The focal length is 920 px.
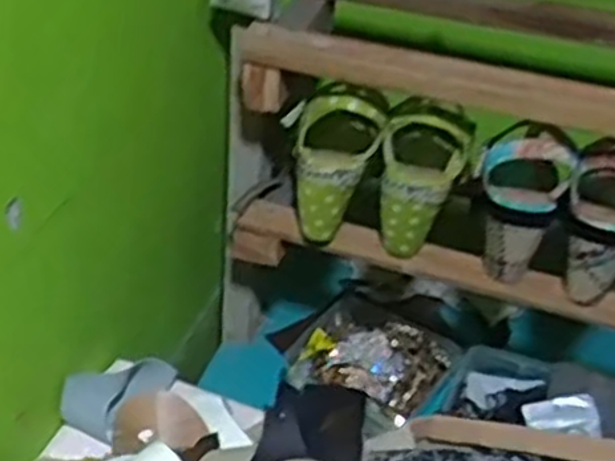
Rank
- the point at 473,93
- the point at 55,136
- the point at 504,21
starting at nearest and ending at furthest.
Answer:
the point at 55,136
the point at 473,93
the point at 504,21

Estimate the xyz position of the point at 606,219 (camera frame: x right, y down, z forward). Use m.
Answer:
(0.263, -0.007, 0.878)

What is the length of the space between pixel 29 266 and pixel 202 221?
41.3 cm

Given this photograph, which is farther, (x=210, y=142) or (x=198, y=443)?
(x=210, y=142)

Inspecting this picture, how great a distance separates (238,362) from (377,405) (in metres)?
0.221

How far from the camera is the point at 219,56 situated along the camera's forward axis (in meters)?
1.021

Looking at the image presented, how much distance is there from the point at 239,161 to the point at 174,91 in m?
0.113

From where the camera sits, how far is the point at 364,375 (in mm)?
1061

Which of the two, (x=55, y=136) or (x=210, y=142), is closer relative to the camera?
(x=55, y=136)

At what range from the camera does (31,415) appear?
79.0 cm

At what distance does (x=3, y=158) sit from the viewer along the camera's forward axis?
2.156 feet

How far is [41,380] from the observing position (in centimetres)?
79.4

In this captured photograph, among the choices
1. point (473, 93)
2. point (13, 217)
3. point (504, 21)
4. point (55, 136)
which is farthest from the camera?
point (504, 21)

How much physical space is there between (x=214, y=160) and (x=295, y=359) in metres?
0.254

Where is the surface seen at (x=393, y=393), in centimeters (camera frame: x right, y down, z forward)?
(9.5, 18.6, 105.8)

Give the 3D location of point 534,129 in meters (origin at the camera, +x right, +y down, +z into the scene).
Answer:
(0.205, -0.091, 0.902)

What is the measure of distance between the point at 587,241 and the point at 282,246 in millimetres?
304

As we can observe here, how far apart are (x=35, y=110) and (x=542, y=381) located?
2.220ft

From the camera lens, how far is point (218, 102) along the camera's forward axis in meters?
1.052

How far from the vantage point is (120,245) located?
0.890 meters

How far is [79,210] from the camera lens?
30.91 inches

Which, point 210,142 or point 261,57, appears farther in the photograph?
point 210,142

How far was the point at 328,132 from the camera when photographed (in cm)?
104.5
